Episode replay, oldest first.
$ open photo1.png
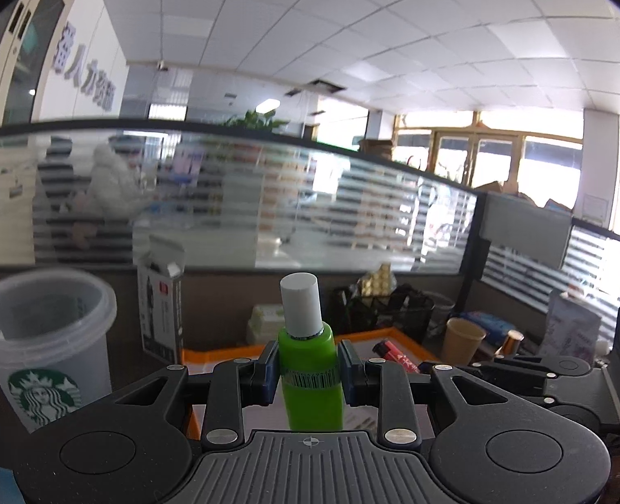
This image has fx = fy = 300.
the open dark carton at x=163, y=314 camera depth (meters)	0.38
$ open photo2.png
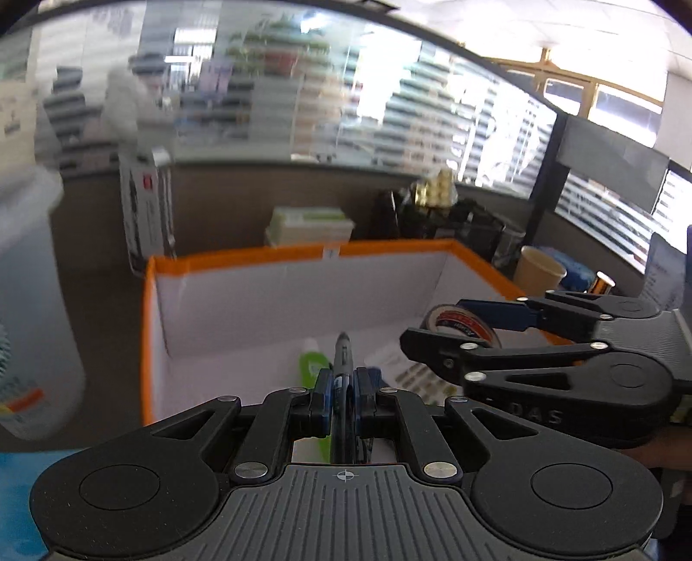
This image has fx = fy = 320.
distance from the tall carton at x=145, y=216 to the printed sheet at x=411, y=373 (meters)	0.30
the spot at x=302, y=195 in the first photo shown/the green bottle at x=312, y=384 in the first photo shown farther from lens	spot at x=302, y=195 in the first photo shown
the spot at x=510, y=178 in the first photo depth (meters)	3.46
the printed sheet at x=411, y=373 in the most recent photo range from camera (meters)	0.27
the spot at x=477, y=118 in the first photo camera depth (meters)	3.87
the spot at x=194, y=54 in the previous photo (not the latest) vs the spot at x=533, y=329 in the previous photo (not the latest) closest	spot at x=533, y=329 in the previous photo (not the latest)
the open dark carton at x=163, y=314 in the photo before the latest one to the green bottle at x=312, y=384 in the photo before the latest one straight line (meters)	0.33
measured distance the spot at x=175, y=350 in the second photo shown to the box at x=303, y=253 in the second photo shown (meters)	0.14
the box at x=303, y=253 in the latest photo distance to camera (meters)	0.25
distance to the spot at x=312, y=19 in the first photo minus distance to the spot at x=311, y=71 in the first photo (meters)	-1.58
